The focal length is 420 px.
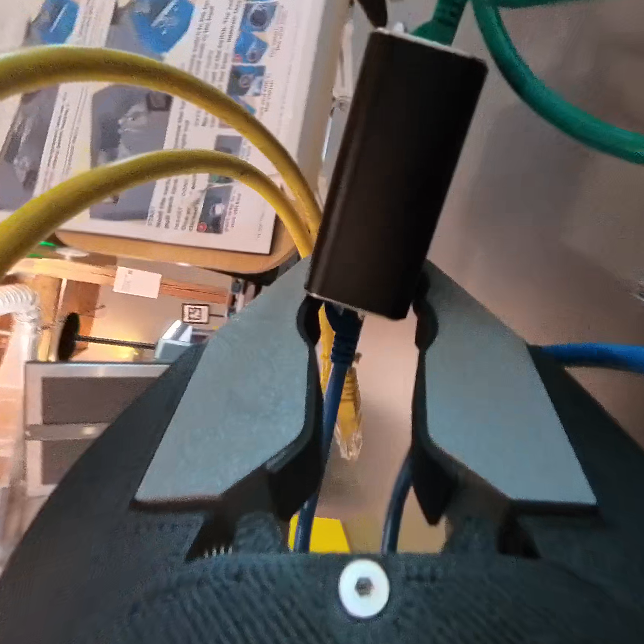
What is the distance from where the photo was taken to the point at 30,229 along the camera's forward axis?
3.15 inches

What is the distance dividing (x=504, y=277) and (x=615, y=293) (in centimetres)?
6.1

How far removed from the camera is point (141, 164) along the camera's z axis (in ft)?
0.318

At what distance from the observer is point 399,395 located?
10.91 inches

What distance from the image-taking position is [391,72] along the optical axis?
0.286 ft

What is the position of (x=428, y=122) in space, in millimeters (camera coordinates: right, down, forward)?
(24, -45, 88)

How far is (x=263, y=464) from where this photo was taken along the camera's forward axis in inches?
2.79

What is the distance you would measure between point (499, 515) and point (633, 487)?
0.022 m

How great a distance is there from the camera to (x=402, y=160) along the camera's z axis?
9.1 centimetres

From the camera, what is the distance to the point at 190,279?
5.192 metres

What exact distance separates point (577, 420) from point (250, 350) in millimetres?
67

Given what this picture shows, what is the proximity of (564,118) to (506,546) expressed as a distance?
0.302 feet

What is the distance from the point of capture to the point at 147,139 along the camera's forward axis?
0.360m

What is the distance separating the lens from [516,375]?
0.082m

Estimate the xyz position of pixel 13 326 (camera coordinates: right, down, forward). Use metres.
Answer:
(-3.255, 0.023, 4.923)

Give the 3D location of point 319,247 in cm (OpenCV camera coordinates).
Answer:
(0.0, -1.9, 10.2)
